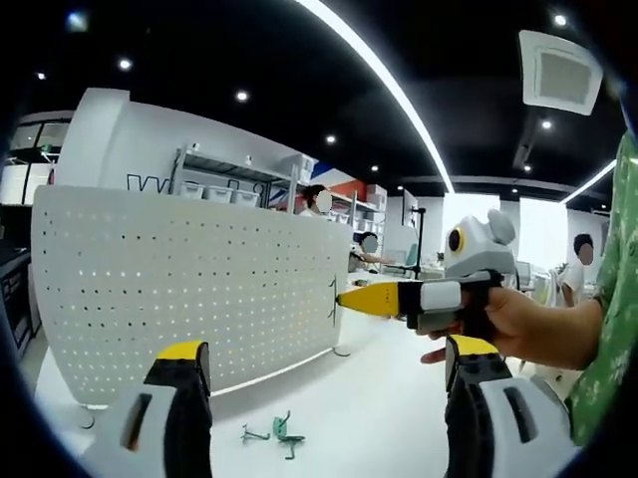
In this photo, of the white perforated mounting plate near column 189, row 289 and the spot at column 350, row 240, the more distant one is the spot at column 350, row 240.
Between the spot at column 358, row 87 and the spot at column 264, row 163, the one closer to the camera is the spot at column 358, row 87.
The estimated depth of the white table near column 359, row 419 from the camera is 11in.
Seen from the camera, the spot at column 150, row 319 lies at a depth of 9in.
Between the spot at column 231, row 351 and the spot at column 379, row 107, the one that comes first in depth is the spot at column 231, row 351.
